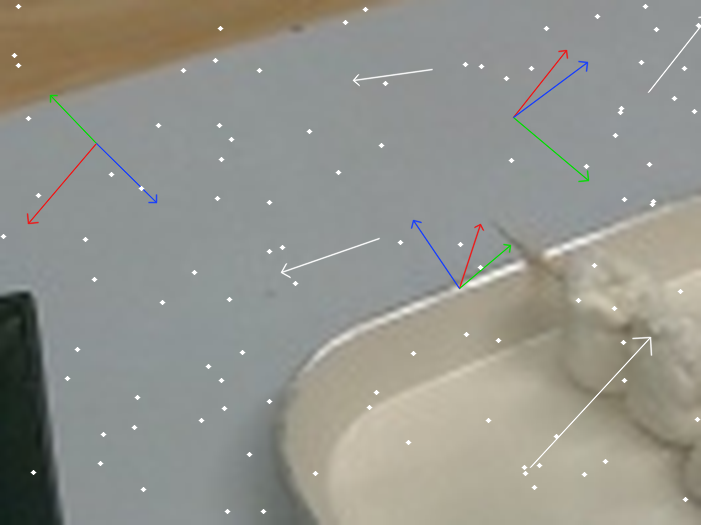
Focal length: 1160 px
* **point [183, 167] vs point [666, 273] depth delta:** 1.6 inches.
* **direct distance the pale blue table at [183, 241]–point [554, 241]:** 3.5 inches.
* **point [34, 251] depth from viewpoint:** 11.1 inches.
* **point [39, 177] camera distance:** 11.8 inches.
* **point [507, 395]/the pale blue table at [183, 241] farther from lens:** The pale blue table at [183, 241].
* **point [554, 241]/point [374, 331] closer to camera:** Point [374, 331].
